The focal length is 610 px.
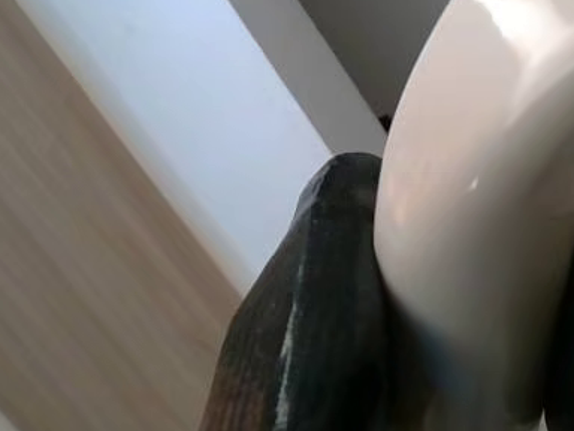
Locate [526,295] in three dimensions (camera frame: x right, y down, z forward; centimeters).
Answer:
(2.4, 0.8, 5.9)

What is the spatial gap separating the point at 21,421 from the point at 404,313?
3.194 ft

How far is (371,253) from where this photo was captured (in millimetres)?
66

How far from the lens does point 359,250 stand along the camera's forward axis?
0.07 metres

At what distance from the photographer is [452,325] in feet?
0.20

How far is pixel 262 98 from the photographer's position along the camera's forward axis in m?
0.91

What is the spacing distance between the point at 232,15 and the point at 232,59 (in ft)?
0.21

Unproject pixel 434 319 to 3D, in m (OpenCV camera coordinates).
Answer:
(0.015, 0.011, 0.062)

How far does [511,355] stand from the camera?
0.06 metres

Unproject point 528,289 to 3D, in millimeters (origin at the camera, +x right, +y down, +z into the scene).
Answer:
(24, 7, 59)

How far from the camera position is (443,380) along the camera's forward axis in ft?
0.22

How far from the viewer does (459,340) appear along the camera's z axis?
63mm

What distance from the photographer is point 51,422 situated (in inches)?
36.94

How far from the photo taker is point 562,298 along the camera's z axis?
62mm
